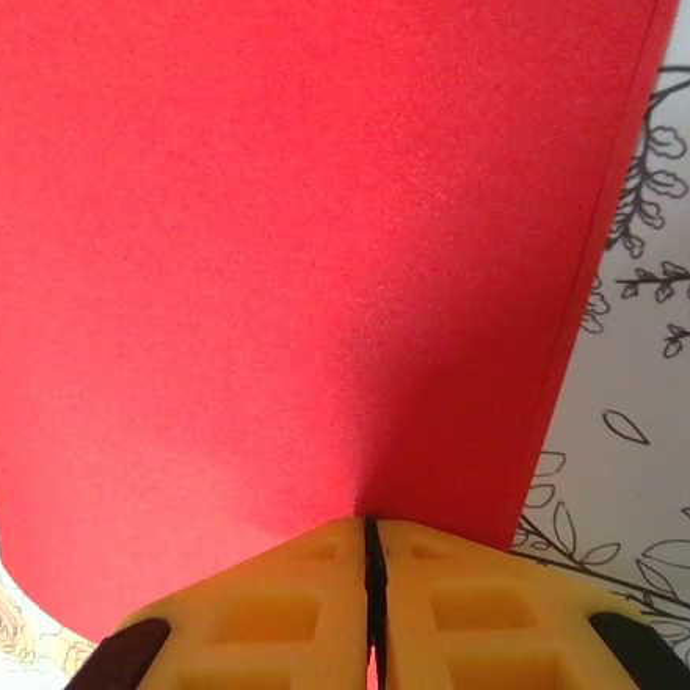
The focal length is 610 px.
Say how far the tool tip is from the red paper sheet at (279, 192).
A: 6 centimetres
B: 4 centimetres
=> A
